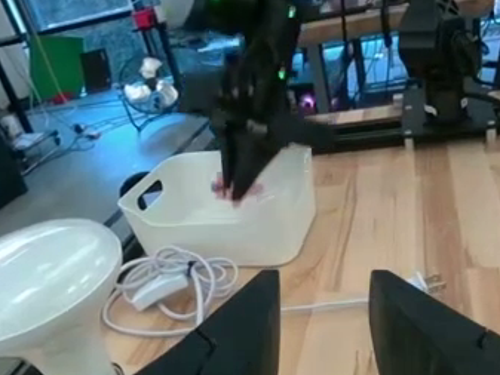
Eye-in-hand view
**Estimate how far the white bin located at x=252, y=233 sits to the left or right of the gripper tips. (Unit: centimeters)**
4.1 cm to the left

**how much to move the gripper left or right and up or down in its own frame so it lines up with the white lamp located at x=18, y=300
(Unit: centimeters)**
13.1 cm to the left; 5.9 cm down

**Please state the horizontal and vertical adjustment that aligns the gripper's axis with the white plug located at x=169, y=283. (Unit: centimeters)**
11.9 cm to the left; 17.0 cm down

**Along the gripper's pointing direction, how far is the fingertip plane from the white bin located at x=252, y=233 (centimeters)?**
about 33.4 cm

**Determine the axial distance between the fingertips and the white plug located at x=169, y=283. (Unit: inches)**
about 12.2 in

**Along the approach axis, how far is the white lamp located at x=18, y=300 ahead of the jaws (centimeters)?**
about 9.3 cm

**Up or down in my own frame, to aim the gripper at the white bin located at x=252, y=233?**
down

